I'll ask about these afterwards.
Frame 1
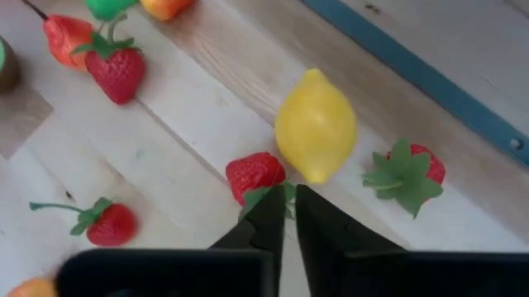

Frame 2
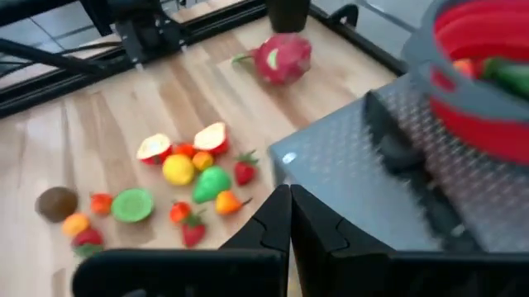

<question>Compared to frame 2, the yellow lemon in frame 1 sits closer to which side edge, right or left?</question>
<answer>Right.</answer>
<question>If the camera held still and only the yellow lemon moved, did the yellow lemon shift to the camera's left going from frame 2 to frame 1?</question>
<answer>No.</answer>
